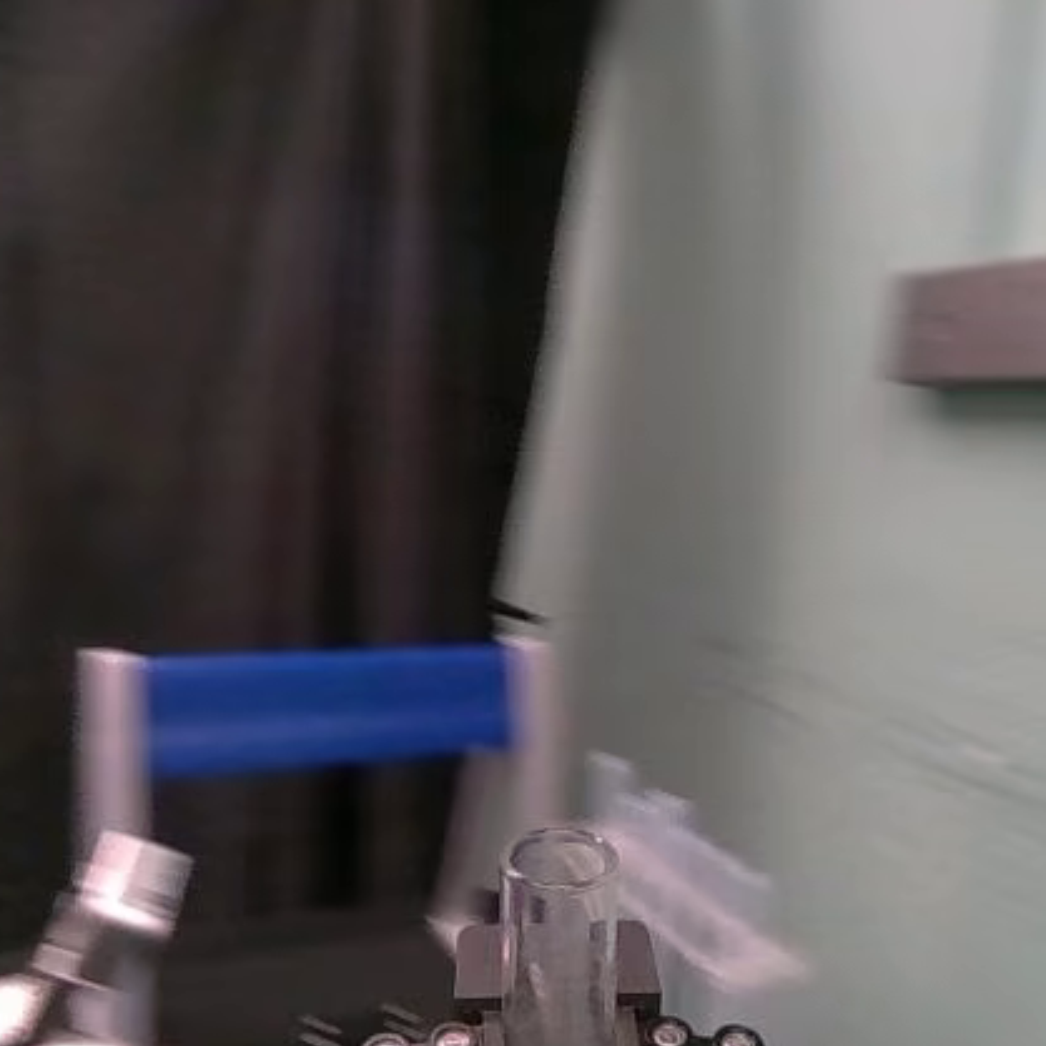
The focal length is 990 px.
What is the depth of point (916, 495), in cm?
72.0
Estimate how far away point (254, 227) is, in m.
1.06
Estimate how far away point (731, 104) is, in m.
0.84
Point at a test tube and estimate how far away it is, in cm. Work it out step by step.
Location: (543, 974)
Endpoints: (505, 992), (615, 992)
Size in the image = 615 - 505 = 110 px
True size: about 1.7 cm
Distance from the camera = focal length * true size / size in the image = 990 * 1.7 / 110 = 15.3 cm
